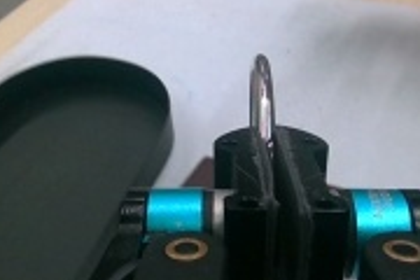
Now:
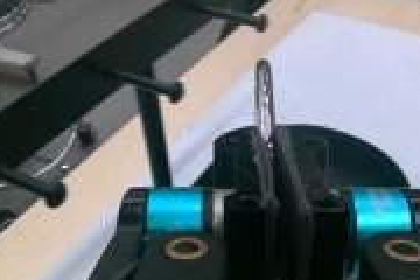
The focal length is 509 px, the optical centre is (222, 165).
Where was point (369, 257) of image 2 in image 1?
on the gripper
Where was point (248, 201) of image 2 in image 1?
on the gripper
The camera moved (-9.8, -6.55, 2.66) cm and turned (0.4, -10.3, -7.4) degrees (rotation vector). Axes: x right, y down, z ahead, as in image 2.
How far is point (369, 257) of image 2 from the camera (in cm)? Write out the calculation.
Match in image 1: it moves with the camera, so can't triangulate
Estimated depth ~ 7.3 cm
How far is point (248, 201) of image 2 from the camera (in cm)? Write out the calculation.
Match in image 1: it moves with the camera, so can't triangulate
Estimated depth ~ 8.6 cm
